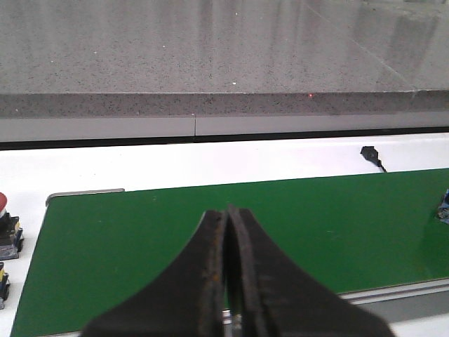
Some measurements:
Measured left/right from the fingertips, the red cap sits 22.3cm left.
Aligning the TCP with the green conveyor belt requires a shift to the right.
Counting only the direction the gripper points, the red cap is ahead of the jaw tips by 22.5cm.
